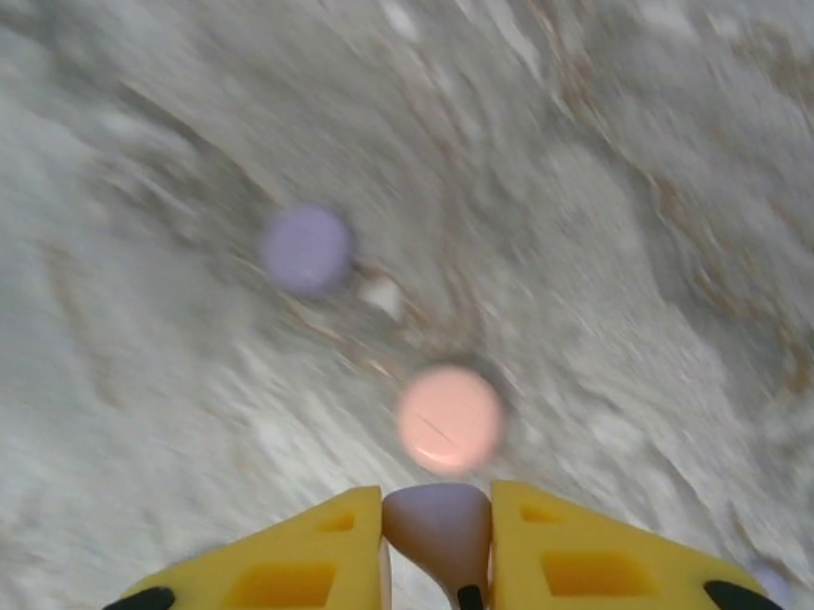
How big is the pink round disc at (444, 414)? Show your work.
Real span ≈ 4.8 cm
Edge pixels: (412, 382), (487, 457)
Apparent span = sqrt((487 - 412)^2 + (457 - 382)^2) = 106 px
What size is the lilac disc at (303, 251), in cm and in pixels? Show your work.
Real span ≈ 5.0 cm
Edge pixels: (260, 251), (354, 251)
Apparent span = 354 - 260 = 94 px
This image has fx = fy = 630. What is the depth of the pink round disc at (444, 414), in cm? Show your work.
Depth = focal length * real span / apparent span = 630 * 4.8 / 106 = 28.5 cm
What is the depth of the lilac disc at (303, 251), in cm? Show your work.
Depth = focal length * real span / apparent span = 630 * 5.0 / 94 = 33.5 cm
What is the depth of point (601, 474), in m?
0.282
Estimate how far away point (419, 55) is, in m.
0.374
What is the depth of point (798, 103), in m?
0.314
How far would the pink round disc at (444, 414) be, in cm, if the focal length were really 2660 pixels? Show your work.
Depth = focal length * real span / apparent span = 2660 * 4.8 / 106 = 120.5 cm
